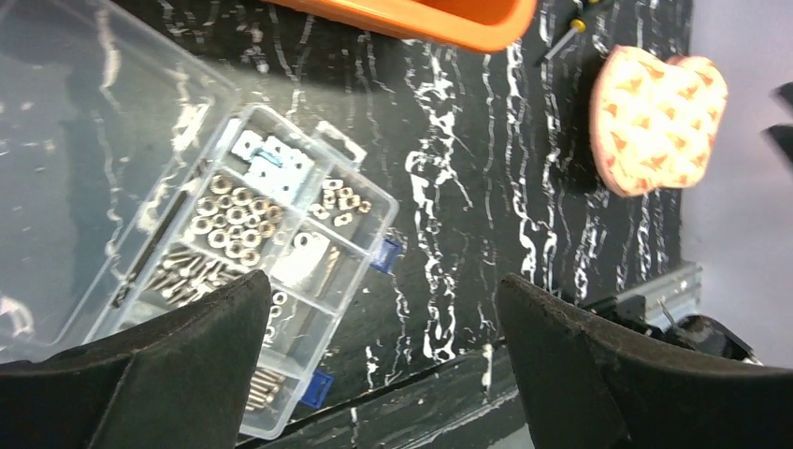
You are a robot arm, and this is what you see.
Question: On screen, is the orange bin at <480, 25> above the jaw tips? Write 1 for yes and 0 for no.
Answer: 1

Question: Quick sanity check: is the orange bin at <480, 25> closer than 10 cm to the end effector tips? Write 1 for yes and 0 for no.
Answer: 0

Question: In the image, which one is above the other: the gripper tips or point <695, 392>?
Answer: the gripper tips

